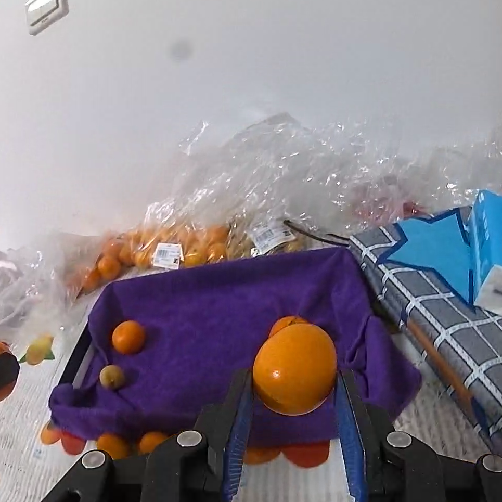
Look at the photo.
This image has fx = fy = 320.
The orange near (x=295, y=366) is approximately 3.2 centimeters in width.
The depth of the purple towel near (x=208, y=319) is 35.7 centimeters.
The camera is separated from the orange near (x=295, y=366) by 11.3 centimeters.
